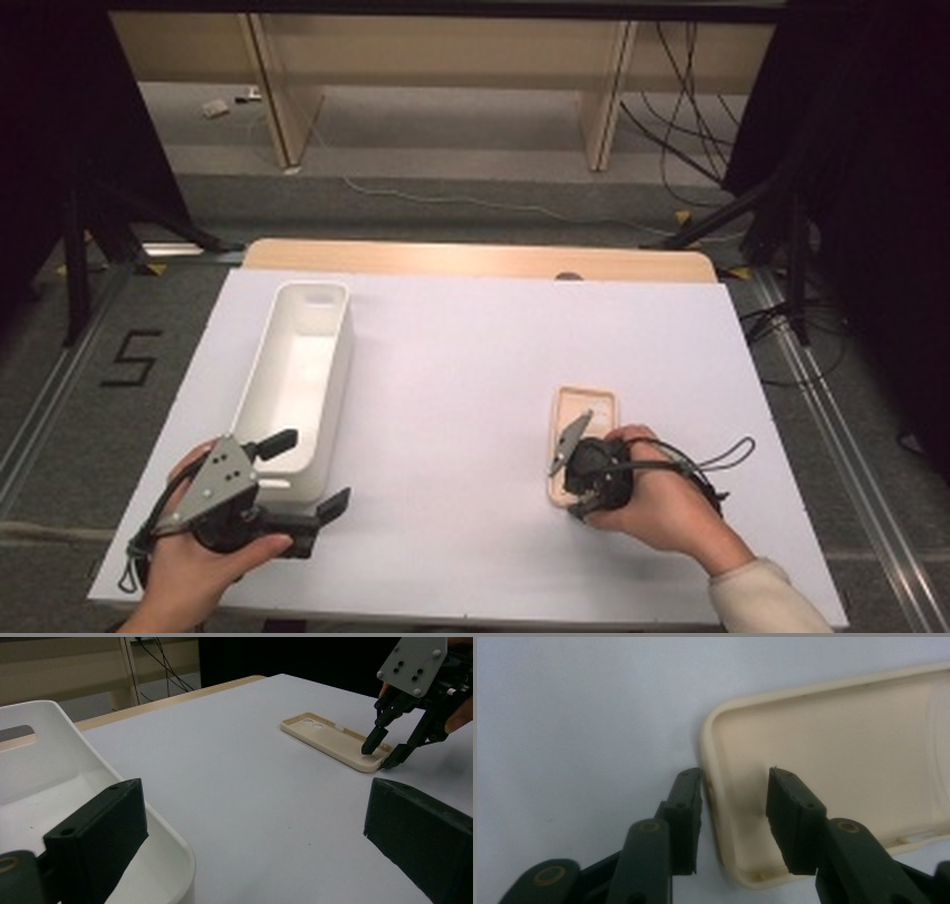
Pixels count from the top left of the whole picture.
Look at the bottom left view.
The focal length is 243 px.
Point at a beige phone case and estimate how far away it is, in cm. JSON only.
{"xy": [329, 737], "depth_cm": 39.7}
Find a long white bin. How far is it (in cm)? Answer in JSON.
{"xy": [50, 708], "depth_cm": 25.1}
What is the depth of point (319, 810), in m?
0.265
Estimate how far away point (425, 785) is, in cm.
30.3
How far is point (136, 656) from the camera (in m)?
1.518
